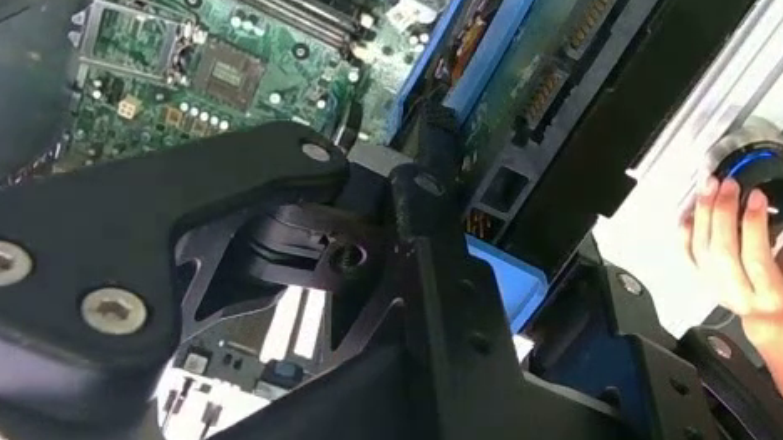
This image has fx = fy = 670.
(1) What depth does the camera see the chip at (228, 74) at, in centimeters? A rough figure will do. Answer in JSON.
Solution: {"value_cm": 45}
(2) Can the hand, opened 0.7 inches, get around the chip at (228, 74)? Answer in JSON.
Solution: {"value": false}
